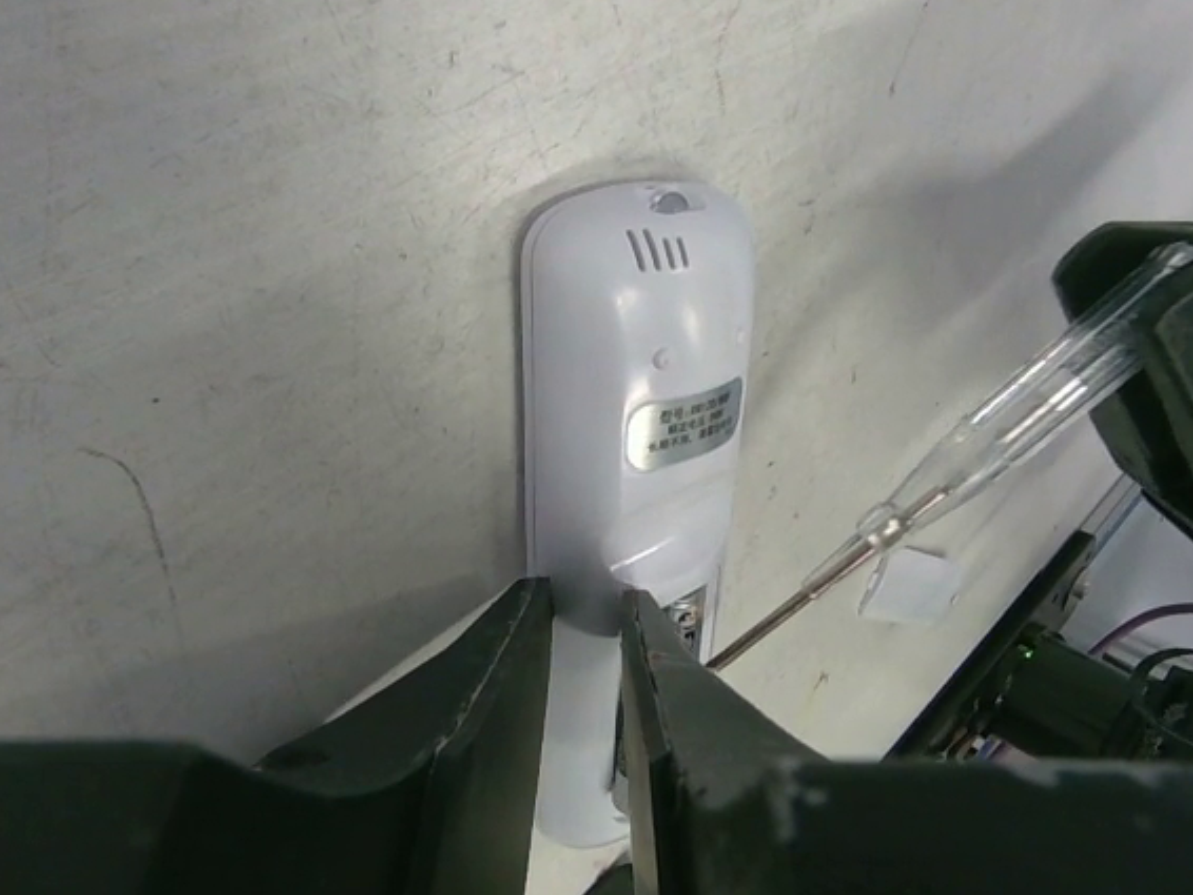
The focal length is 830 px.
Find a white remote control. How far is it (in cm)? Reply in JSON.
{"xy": [637, 373], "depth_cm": 12.7}
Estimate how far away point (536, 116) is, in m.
0.121
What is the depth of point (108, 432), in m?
0.098
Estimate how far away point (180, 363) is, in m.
0.100
